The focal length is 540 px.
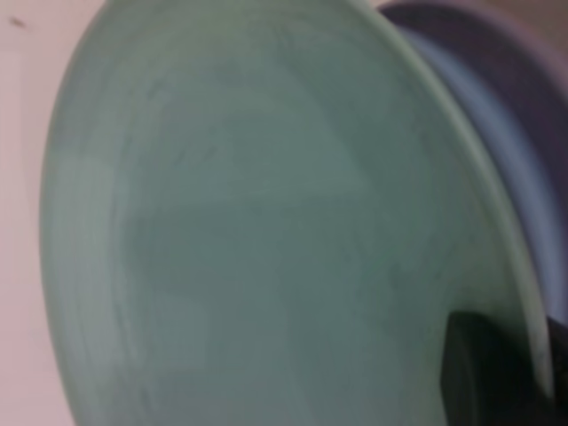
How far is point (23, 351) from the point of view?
315mm

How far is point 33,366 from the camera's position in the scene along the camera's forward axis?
316 mm

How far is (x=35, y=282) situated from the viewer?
317 millimetres

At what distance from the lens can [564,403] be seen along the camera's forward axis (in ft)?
0.355

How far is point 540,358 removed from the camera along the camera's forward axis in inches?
4.53

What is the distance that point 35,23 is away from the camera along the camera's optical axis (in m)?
0.322

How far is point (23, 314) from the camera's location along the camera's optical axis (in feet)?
1.035

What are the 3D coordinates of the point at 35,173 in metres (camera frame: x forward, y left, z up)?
(0.319, 0.143, 0.026)

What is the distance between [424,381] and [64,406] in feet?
0.815

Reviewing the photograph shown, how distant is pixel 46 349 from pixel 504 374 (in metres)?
0.287

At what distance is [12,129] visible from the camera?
1.039ft

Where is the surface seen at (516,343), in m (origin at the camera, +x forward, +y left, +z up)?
(0.119, -0.052, -0.028)

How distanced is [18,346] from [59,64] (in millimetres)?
167

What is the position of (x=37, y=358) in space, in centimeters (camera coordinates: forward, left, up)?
(31.7, 14.0, -8.2)

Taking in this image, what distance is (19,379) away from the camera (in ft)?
1.029
